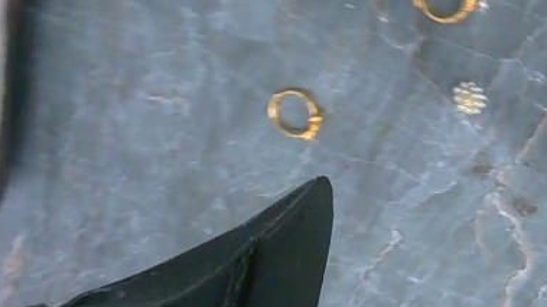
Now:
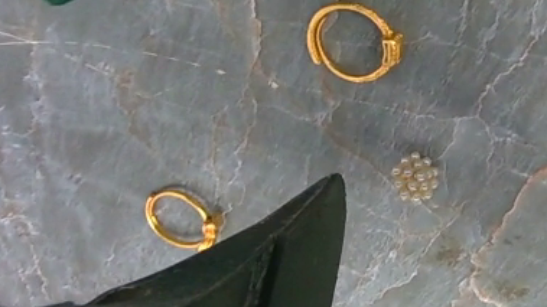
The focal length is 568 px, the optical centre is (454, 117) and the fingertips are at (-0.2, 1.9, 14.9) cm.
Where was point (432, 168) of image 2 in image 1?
[481, 96]
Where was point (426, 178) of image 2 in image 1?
[475, 103]
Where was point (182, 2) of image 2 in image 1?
out of view
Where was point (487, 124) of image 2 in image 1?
[524, 66]
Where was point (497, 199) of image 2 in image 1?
[523, 127]
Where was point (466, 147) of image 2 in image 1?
[507, 83]
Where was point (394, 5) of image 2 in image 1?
out of view
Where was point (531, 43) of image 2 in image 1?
out of view
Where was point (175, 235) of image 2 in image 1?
[287, 126]
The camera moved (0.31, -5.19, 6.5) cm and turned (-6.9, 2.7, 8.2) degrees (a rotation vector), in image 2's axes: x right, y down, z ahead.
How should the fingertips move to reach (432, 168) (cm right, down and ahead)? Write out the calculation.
Match in image 1: (481, 96)
Lens distortion: small
Corrected for the turn = (481, 96) rotated by (6.9, -2.7, -8.2) degrees = (446, 25)
Disparity in y = 25 - 168 = -143 px
Pixels from centre = 25 - 117 = -92 px
Depth = (focal length · move down - pixels from centre · move ahead) / disparity = (568 · (-5.19) - (-92) · 6.5) / (-143) = (-2947.92 - (-598)) / (-143) = -2349.92 / (-143) = 16.4 cm
Right of the camera = (x - centre x) · depth / focal length = (432 - 454) · 16.4 / 568 = -0.6 cm
Down from the camera = (y - centre y) · depth / focal length = (168 - 117) · 16.4 / 568 = 1.5 cm
From the fingertips = (right, down, depth) - fingertips = (-0.6, 1.5, 16.4) - (-0.2, 1.9, 14.9) = (-0.4, -0.4, 1.5) cm
Between the fingers? maybe
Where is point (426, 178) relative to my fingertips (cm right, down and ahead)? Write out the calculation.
Match in image 1: (475, 103)
Lens distortion: small
Corrected for the turn = (475, 103) rotated by (6.9, -2.7, -8.2) degrees = (441, 33)
Disparity in y = 33 - 178 = -145 px
Pixels from centre = 33 - 117 = -84 px
Depth = (focal length · move down - pixels from centre · move ahead) / disparity = (568 · (-5.19) - (-84) · 6.5) / (-145) = (-2947.92 - (-546)) / (-145) = -2401.92 / (-145) = 16.6 cm
Right of the camera = (x - centre x) · depth / focal length = (426 - 454) · 16.6 / 568 = -0.8 cm
Down from the camera = (y - centre y) · depth / focal length = (178 - 117) · 16.6 / 568 = 1.8 cm
From the fingertips = (right, down, depth) - fingertips = (-0.8, 1.8, 16.6) - (-0.2, 1.9, 14.9) = (-0.6, -0.1, 1.7) cm
Between the fingers? maybe
